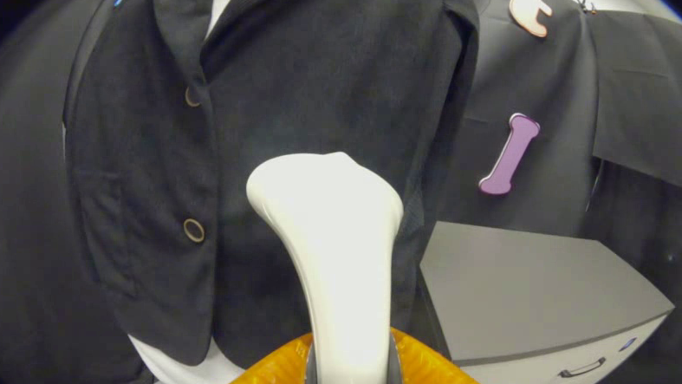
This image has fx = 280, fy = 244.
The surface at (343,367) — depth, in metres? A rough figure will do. The depth is 0.09 m.
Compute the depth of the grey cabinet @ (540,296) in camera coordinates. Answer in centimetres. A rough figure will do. About 24 cm from the camera.
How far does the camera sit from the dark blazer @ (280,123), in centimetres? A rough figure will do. Depth: 20 cm.
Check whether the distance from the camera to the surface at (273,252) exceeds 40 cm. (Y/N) N
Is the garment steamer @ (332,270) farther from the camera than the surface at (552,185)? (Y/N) N
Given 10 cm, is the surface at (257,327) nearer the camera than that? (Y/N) N
